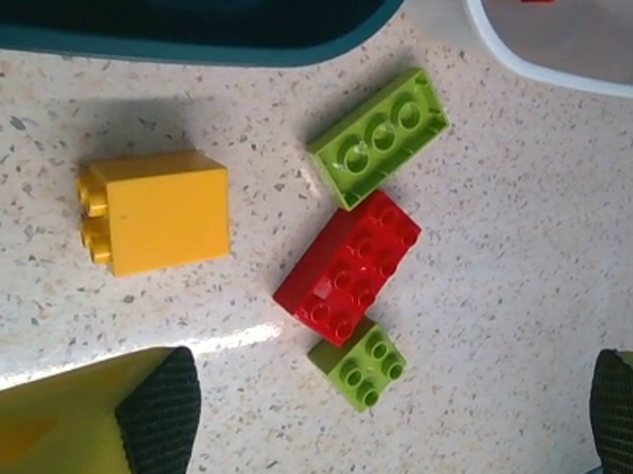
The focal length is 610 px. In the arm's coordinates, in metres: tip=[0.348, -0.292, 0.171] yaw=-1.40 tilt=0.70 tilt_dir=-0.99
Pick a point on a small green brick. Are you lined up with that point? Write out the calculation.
Small green brick: at (371, 145)
Where the gripper would land if lowered straight down: (151, 198)
Error right in the image ≈ 0.097 m
Error up in the image ≈ 0.004 m
Image right, in the arm's axes = (cos(yaw), sin(yaw)) = (cos(-1.40), sin(-1.40)) = (0.170, -0.985)
Image up, in the arm's axes = (-sin(yaw), cos(yaw)) = (0.985, 0.170)
Move = error right * image right + error up * image up = 0.097 * (0.170, -0.985) + 0.004 * (0.985, 0.170) = (0.020, -0.095) m
Goal = tip + move = (0.348, -0.292) + (0.020, -0.095) = (0.368, -0.387) m
Length of the move = sqrt(0.020^2 + (-0.095)^2) = 0.097 m
Lined up (within 0.02 m)? 0.097 >= 0.02, so no
